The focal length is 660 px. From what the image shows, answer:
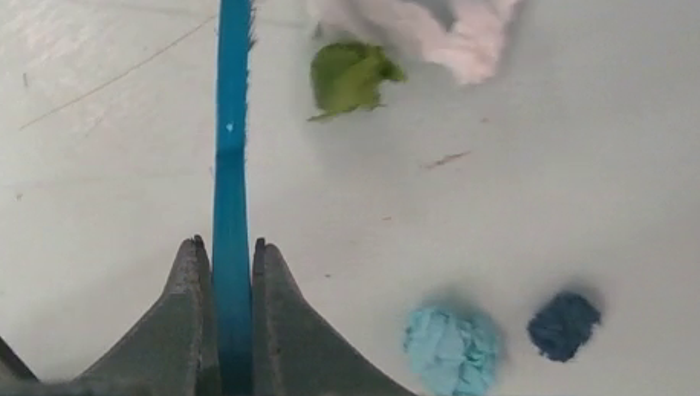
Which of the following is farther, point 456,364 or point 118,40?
point 456,364

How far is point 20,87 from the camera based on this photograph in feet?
0.946

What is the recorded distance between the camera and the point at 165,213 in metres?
0.324

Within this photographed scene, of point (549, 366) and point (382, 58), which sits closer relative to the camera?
point (382, 58)

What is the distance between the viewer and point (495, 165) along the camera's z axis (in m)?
0.319

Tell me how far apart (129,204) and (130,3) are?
0.101 metres

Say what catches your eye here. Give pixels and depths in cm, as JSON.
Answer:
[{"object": "white scrap", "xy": [474, 9], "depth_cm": 28.2}, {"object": "green scrap", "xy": [352, 75], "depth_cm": 28.6}]

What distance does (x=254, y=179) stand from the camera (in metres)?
0.317

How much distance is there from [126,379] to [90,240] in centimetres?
27.9

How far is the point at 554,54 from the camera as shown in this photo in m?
0.295

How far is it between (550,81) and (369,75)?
3.12 inches

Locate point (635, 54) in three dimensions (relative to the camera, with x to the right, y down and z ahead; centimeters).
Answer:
(11.8, -6.1, 29.6)

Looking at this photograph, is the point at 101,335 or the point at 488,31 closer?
the point at 488,31

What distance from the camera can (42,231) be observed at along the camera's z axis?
1.068ft

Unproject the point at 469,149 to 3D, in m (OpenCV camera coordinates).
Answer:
(0.053, -0.023, 0.314)

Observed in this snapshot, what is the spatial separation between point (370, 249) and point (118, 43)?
15.8 cm

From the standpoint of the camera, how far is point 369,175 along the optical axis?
318 mm

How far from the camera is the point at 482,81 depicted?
0.299 metres
